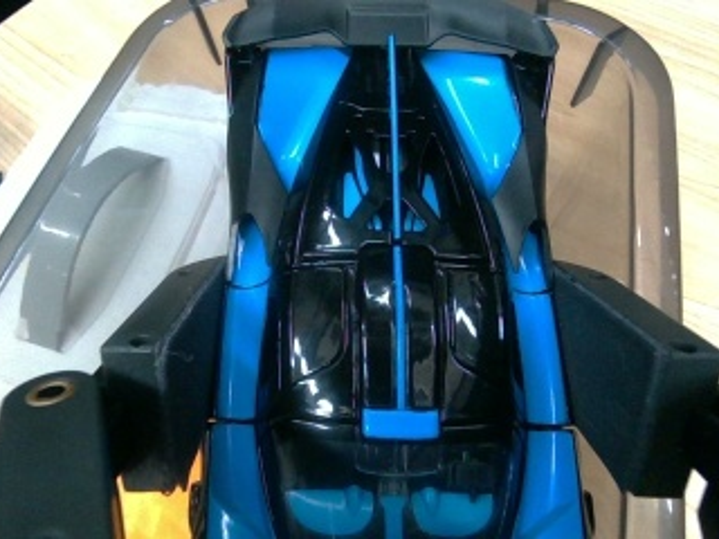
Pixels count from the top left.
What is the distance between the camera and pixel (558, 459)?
7.9cm.
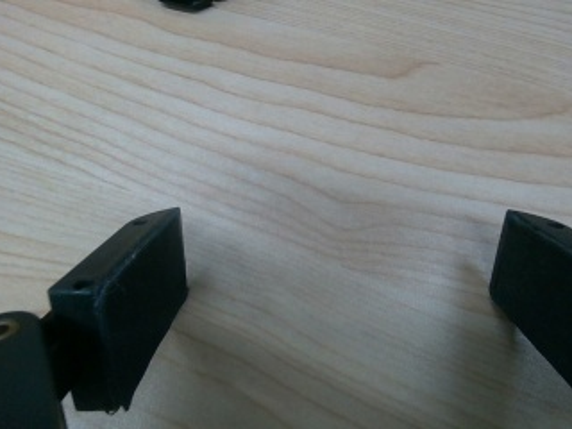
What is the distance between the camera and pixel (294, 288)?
10.2cm.
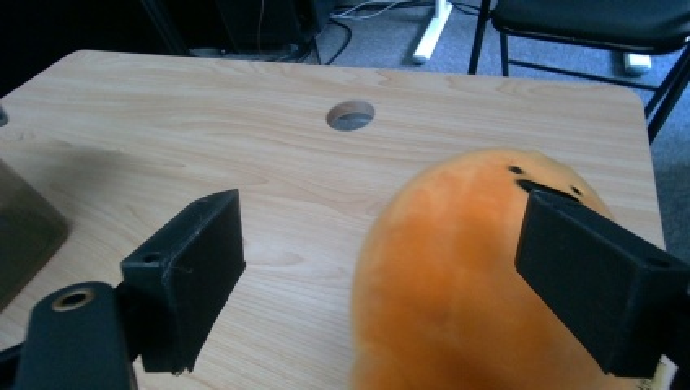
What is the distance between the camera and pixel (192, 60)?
50.1cm.
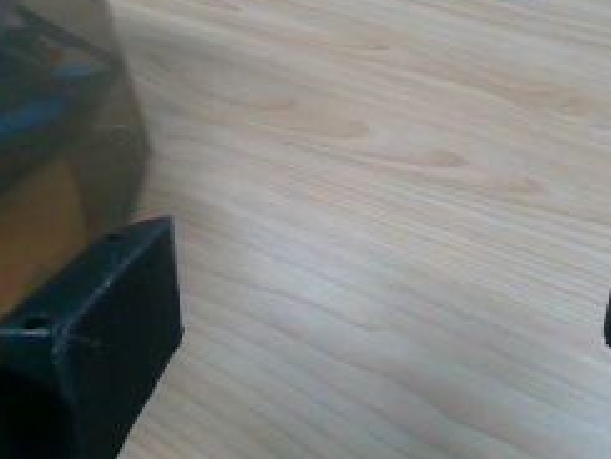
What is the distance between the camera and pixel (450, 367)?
19.6cm.
